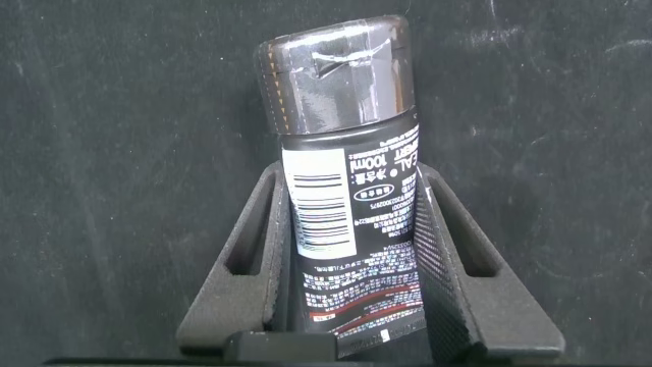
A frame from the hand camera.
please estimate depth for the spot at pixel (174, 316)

I'd say 5.3in.

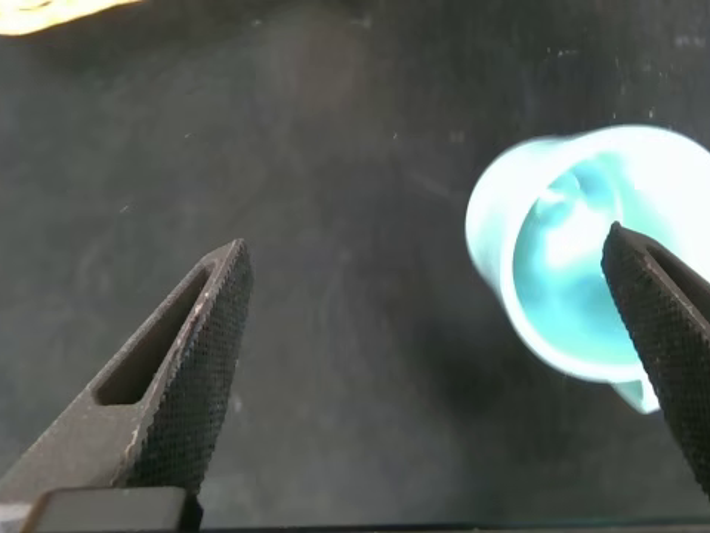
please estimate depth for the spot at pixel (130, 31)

I'd say 8.4in.

